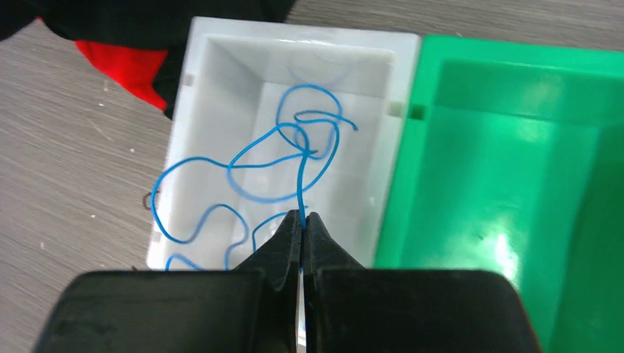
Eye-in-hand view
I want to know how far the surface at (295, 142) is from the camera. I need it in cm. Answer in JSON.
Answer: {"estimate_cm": 23.3}
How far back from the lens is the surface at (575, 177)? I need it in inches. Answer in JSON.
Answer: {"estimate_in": 7.4}
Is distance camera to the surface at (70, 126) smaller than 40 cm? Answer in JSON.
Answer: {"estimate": true}
